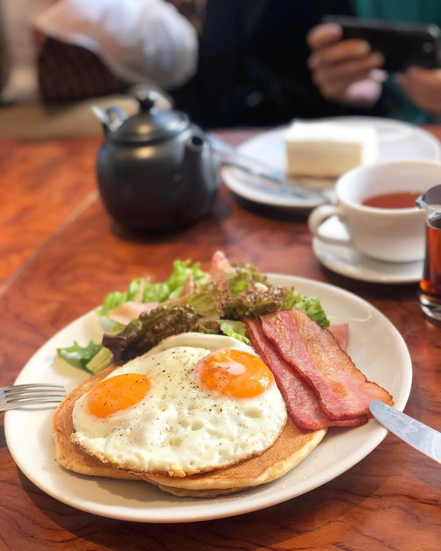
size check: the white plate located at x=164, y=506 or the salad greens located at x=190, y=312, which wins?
white plate
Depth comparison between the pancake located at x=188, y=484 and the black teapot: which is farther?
black teapot
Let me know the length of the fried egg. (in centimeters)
13.1
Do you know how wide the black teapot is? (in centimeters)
13.1
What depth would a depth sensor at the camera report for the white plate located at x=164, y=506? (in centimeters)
53.0
